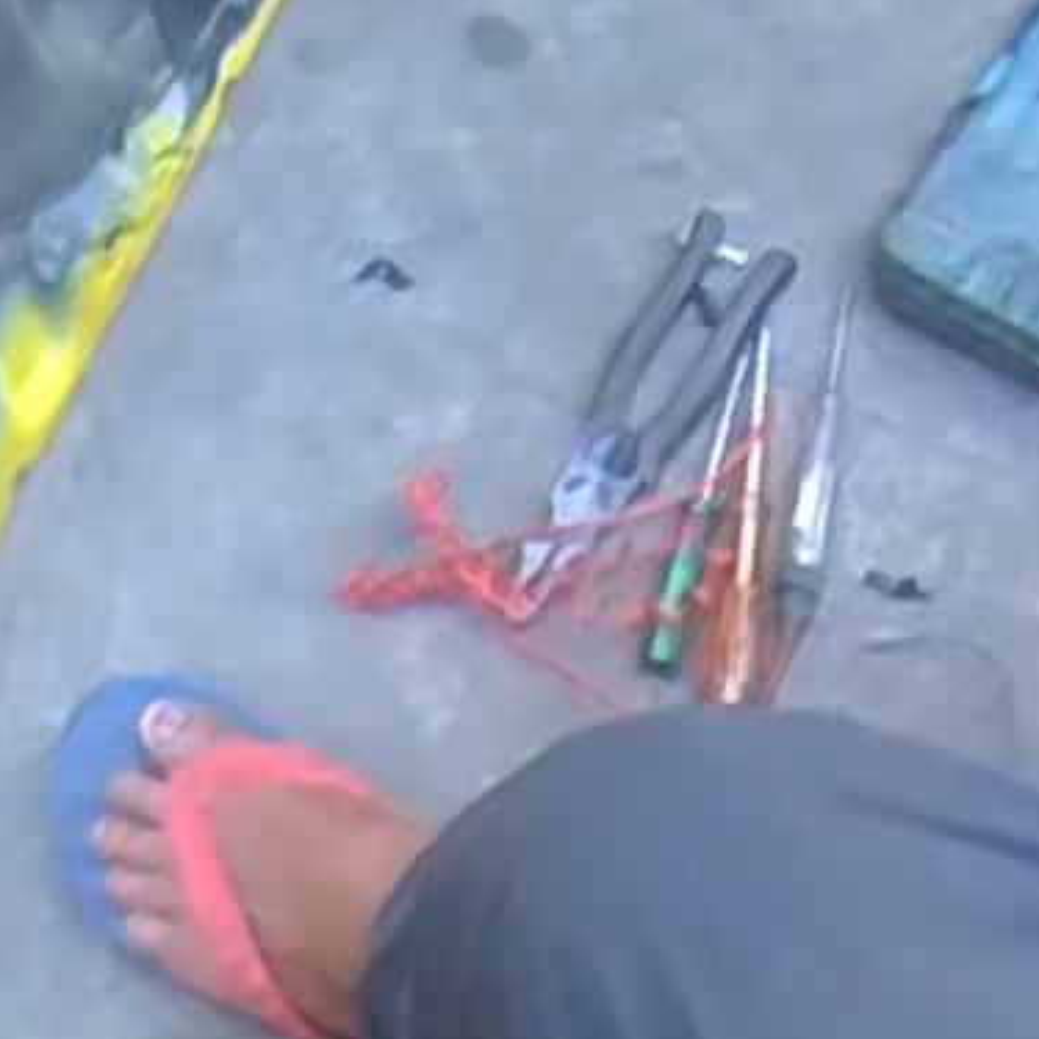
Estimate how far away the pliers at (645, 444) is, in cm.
100.0
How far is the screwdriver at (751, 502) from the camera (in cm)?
96.5
